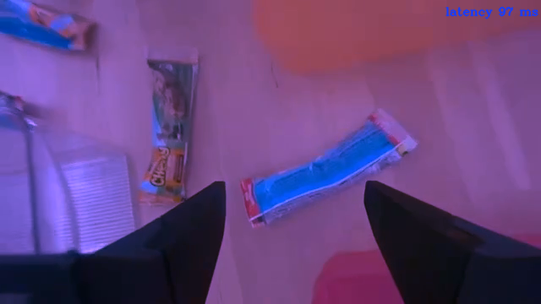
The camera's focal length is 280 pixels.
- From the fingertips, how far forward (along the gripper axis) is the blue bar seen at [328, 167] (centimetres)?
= 9.5
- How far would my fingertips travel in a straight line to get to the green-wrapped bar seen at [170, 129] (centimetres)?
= 15.4
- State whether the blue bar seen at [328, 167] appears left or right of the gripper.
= right
